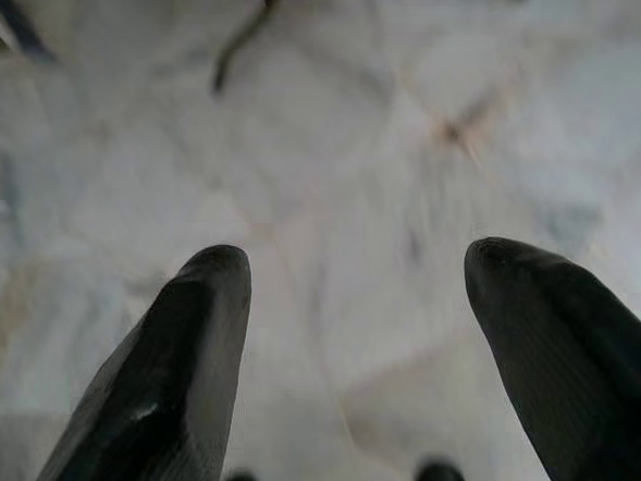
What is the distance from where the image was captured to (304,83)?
0.942 m

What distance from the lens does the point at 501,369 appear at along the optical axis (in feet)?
0.302

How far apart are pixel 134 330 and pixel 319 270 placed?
728 millimetres

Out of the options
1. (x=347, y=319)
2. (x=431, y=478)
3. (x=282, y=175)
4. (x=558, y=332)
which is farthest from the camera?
(x=282, y=175)

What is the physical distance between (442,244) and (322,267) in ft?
0.700

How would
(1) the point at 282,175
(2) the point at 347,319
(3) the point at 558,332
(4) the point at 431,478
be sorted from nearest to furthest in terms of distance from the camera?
(3) the point at 558,332 < (4) the point at 431,478 < (2) the point at 347,319 < (1) the point at 282,175

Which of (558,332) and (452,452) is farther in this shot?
(452,452)

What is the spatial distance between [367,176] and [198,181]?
1.211 feet

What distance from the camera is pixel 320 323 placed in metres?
0.751

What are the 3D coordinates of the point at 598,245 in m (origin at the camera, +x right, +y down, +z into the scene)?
(0.444, 0.008, 0.697)

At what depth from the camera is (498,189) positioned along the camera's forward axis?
768 mm

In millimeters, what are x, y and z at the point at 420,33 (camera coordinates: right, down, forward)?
(209, -434, 901)

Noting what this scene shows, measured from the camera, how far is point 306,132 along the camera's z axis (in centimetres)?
89.7

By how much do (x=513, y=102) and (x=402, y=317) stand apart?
1.508ft

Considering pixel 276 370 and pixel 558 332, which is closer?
pixel 558 332

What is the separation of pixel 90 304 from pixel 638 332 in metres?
1.007

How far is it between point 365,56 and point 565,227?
1.721 ft

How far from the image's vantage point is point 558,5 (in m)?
0.847

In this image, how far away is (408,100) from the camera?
859 mm

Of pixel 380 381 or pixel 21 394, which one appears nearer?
pixel 380 381

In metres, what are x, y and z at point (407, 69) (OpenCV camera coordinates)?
(0.177, -0.350, 0.881)

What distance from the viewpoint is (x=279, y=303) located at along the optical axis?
78.8cm

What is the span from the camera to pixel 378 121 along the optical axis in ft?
2.824
